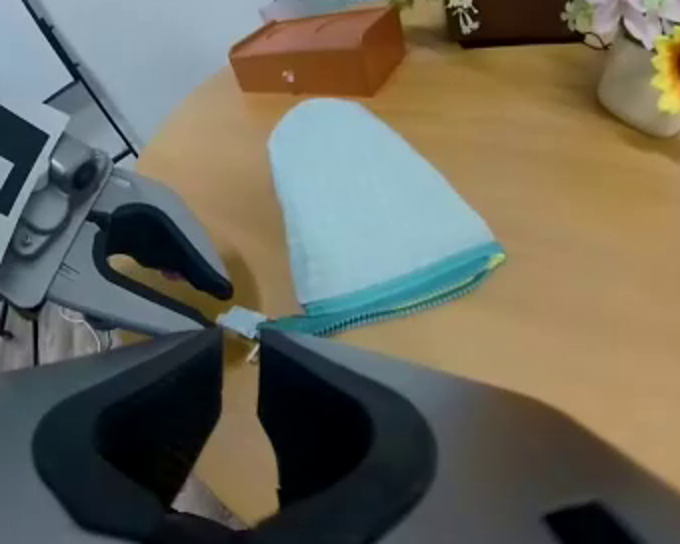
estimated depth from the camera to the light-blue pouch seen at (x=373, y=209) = 0.226 metres
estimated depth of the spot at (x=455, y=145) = 0.286 metres
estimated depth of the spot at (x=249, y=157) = 0.339 metres
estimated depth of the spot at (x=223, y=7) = 1.149 metres
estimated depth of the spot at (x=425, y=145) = 0.294 metres
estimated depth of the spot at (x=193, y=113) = 0.455 metres
